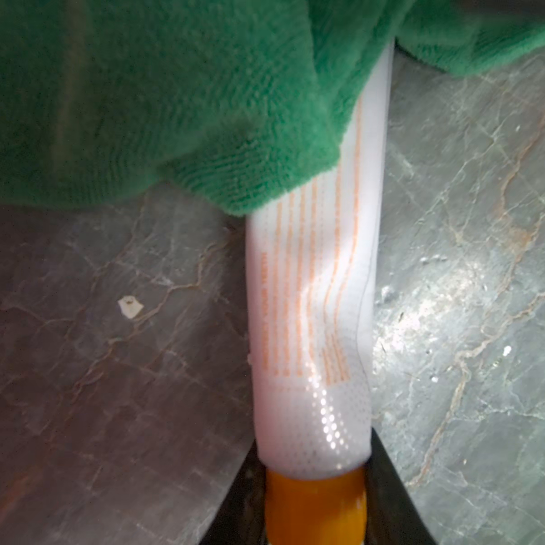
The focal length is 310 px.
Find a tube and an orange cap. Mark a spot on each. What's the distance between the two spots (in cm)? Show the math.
Tube: pixel (320, 432), depth ≈ 6.9 cm
Orange cap: pixel (314, 512), depth ≈ 6.8 cm
Offset across the image ≈ 1.6 cm
Depth offset = 6.9 - 6.8 = 0.1 cm
Total distance = sqrt(offset across the image^2 + depth offset^2) = sqrt(1.6^2 + 0.1^2) = 1.6 cm
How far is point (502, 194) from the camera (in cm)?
11.2
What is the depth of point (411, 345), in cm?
11.3
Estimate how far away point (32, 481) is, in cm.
10.3
